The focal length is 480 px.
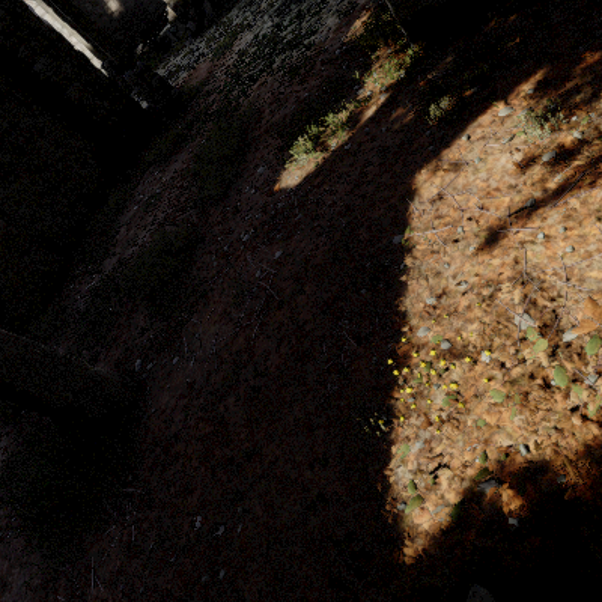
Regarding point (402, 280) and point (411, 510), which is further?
point (402, 280)

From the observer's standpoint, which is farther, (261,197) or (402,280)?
(261,197)

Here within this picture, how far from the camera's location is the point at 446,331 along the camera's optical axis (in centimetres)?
299

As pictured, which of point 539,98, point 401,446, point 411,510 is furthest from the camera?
point 539,98

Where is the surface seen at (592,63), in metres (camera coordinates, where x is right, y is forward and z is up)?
(2.18, 3.42, 1.77)

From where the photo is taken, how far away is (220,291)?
17.0ft

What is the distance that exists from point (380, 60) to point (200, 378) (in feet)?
14.3

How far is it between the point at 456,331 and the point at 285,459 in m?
1.42

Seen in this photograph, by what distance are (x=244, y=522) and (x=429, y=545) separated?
1334 millimetres

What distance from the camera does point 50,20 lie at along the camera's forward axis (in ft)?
59.9

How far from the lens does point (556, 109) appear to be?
11.2ft

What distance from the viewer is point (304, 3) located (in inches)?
379

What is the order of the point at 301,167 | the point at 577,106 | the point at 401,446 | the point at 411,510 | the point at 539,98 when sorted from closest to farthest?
the point at 411,510
the point at 401,446
the point at 577,106
the point at 539,98
the point at 301,167

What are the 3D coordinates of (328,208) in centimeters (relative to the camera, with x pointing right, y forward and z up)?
(28, 469, 91)

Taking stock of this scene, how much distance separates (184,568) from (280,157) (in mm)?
4599

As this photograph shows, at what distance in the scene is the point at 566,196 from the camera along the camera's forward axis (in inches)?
116

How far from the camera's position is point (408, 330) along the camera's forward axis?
3.18 m

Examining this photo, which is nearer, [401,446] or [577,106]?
[401,446]

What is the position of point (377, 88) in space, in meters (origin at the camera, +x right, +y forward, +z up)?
(0.89, 5.46, 2.47)

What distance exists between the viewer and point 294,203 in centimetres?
520

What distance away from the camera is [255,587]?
2.90 meters

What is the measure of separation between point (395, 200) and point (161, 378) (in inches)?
113

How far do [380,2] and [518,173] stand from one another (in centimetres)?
501
